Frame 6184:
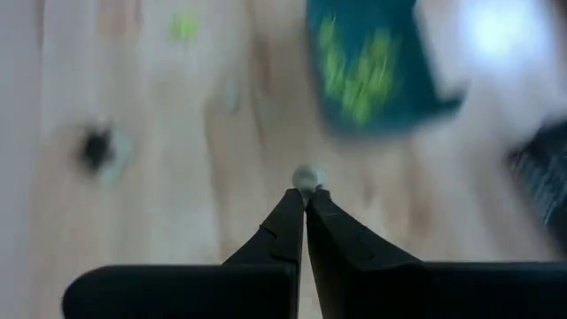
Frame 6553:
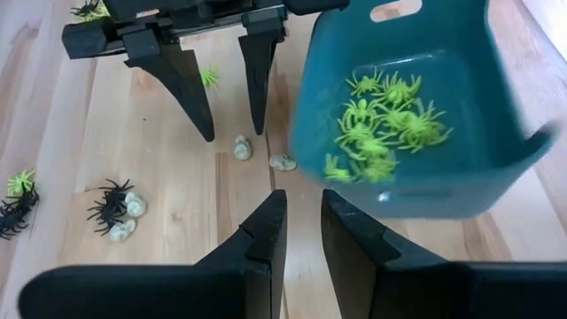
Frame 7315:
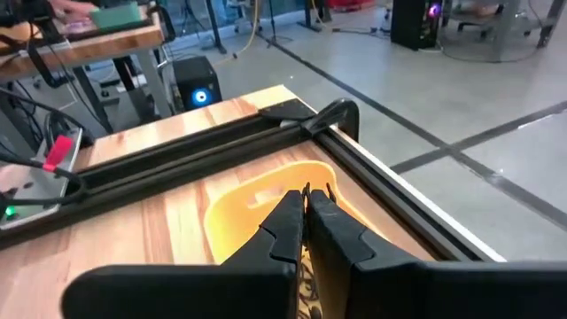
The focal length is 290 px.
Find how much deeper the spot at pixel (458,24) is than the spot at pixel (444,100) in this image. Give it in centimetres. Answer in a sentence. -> The camera's distance to the spot at pixel (458,24) is greater than its distance to the spot at pixel (444,100) by 114.2 cm.
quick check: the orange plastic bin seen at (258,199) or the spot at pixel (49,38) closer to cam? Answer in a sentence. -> Of the two, the orange plastic bin seen at (258,199) and the spot at pixel (49,38), the one nearest the camera is the orange plastic bin seen at (258,199).
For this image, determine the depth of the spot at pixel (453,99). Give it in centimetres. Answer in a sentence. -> The photo places the spot at pixel (453,99) at a depth of 210.4 cm.
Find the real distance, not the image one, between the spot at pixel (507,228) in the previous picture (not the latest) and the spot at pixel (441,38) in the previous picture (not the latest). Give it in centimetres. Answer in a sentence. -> The spot at pixel (441,38) in the previous picture (not the latest) lies at a distance from the spot at pixel (507,228) in the previous picture (not the latest) of about 14.2 cm.
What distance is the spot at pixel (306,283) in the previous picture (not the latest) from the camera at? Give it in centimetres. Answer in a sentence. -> The spot at pixel (306,283) in the previous picture (not the latest) is at a depth of 18.6 cm.
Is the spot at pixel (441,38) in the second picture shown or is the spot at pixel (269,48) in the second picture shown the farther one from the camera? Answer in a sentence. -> Of the spot at pixel (441,38) in the second picture shown and the spot at pixel (269,48) in the second picture shown, the one sitting further away is the spot at pixel (441,38) in the second picture shown.
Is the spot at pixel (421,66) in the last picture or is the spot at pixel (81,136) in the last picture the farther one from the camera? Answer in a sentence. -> Of the spot at pixel (421,66) in the last picture and the spot at pixel (81,136) in the last picture, the one farther from the camera is the spot at pixel (421,66) in the last picture.
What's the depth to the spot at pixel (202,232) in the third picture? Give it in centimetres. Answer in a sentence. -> Along the camera's viewing axis, the spot at pixel (202,232) in the third picture is 26.6 cm out.
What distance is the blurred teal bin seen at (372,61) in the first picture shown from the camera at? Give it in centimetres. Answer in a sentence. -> The distance between the lens and the blurred teal bin seen at (372,61) in the first picture shown is 26.4 cm.
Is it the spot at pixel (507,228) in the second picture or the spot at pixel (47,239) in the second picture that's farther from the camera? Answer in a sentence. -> Looking at the spot at pixel (507,228) in the second picture and the spot at pixel (47,239) in the second picture, the one further back is the spot at pixel (47,239) in the second picture.
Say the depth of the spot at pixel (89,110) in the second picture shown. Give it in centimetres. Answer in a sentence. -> The photo places the spot at pixel (89,110) in the second picture shown at a depth of 28.0 cm.
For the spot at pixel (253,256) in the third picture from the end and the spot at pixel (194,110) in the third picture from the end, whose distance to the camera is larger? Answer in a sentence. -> Of the spot at pixel (253,256) in the third picture from the end and the spot at pixel (194,110) in the third picture from the end, the one with the larger depth is the spot at pixel (194,110) in the third picture from the end.
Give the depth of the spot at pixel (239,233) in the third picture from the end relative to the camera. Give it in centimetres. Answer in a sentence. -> Measured from the camera, the spot at pixel (239,233) in the third picture from the end is 22.2 cm away.
